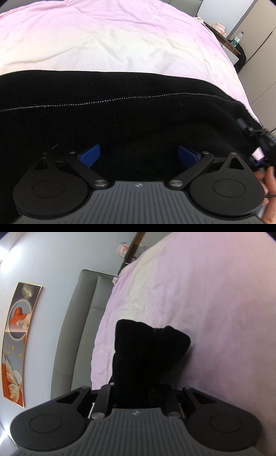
dist the grey padded headboard seen at (79, 328) to the surface at (175, 274)? (Unit: mm)
Answer: I'd say 992 millimetres.
I'd like to know which is nearer the camera: the surface at (175, 274) or the grey padded headboard seen at (79, 328).
Answer: Pretty sure it's the surface at (175, 274).
How far back from the lens is the surface at (221, 268)? (Unit: mm)
Answer: Approximately 91 millimetres.
Determine whether the surface at (86, 263) is positioned farther from the camera than the surface at (114, 312).
Answer: Yes.
I'd like the distance from the camera to the surface at (74, 256). (Unit: mm)
Answer: Somewhere near 1017 millimetres.
Find which of the surface at (47, 377) and the surface at (104, 361) lies farther from the camera.
Answer: The surface at (47, 377), by depth.
